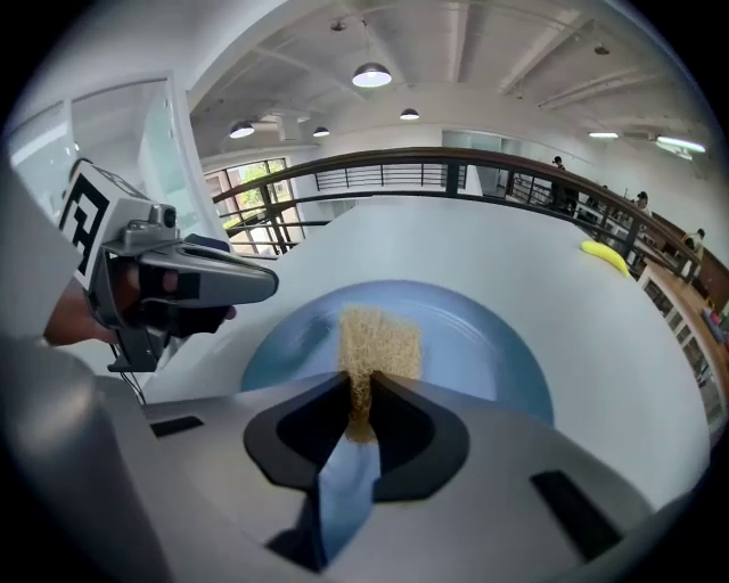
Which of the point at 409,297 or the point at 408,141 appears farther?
the point at 408,141

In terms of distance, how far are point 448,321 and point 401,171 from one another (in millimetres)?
7517

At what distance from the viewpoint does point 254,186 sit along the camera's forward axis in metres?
1.17

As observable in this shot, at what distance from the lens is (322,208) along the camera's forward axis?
7403 millimetres

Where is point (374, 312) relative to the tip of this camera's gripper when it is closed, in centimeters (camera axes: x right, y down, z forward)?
(1.5, -3.6, 0.9)

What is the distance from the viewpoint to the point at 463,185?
541.9cm

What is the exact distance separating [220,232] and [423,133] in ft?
22.17

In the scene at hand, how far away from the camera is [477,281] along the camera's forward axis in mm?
243

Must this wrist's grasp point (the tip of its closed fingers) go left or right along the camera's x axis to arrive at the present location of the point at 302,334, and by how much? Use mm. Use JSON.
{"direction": "left", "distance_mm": 58}

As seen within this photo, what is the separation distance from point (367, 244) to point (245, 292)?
29.5cm

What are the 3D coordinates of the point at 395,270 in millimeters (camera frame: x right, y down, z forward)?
(56, -30, 286)

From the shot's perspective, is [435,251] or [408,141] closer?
[435,251]

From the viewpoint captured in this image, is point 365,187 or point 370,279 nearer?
point 370,279

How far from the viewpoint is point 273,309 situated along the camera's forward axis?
237 mm

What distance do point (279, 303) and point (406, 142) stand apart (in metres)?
7.25

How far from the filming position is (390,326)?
0.376 ft

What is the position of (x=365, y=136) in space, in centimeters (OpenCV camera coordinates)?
(7.8, -562.4, 513.3)

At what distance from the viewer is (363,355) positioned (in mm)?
106

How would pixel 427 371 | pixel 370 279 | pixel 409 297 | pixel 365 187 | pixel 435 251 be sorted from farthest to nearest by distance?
1. pixel 365 187
2. pixel 435 251
3. pixel 370 279
4. pixel 409 297
5. pixel 427 371

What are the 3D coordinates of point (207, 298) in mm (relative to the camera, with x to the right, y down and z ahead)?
(-105, 8, 93)

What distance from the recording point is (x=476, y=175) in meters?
3.92

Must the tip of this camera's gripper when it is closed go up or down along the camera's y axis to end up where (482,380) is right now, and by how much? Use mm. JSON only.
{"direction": "down", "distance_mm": 31}

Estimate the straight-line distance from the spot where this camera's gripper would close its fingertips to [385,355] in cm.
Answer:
2.3

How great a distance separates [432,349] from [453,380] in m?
0.04

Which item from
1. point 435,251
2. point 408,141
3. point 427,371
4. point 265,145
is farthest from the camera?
point 408,141

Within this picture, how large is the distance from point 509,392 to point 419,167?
7.45 m

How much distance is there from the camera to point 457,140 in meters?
4.69
